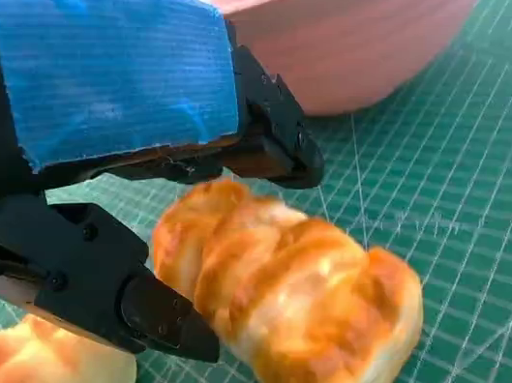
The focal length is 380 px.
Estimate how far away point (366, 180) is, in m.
0.191
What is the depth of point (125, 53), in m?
0.063
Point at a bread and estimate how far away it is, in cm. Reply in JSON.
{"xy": [321, 313], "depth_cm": 11.1}
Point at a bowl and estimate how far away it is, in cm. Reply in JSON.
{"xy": [346, 32], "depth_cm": 16.2}
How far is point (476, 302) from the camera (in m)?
0.129
